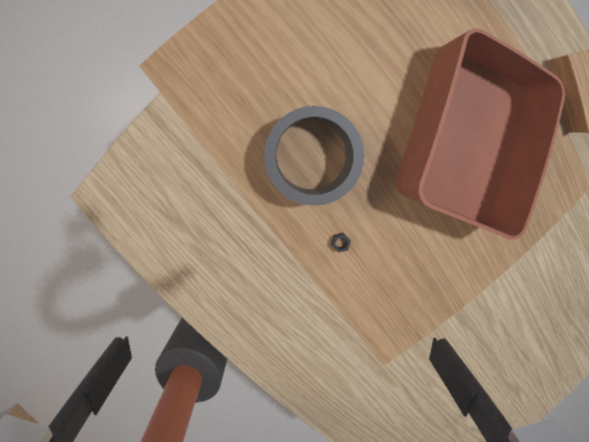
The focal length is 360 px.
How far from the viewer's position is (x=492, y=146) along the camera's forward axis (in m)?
0.391

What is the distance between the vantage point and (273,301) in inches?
16.84

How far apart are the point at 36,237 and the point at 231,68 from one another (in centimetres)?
119.4

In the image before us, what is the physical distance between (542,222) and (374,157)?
0.260 m

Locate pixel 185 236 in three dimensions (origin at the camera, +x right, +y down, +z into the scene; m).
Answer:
(-0.126, 0.018, 0.409)

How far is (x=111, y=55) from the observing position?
100.6cm

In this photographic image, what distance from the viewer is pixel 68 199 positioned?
43.27 inches

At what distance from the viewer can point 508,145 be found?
39.1 cm

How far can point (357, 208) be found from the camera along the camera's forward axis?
0.406 metres

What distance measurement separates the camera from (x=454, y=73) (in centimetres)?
30.5

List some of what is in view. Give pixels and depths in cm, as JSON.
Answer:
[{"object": "bin", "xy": [482, 134], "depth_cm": 38.8}, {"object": "nut", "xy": [345, 246], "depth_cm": 40.7}, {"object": "block", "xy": [582, 92], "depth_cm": 33.9}]

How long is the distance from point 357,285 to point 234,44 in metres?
0.311

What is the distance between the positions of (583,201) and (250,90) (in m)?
0.483

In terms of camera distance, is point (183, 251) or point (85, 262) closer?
point (183, 251)

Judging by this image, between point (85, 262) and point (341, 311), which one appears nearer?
point (341, 311)

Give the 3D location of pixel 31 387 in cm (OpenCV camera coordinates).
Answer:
(-123.0, 78.5, 126.8)

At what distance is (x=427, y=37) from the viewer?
367mm
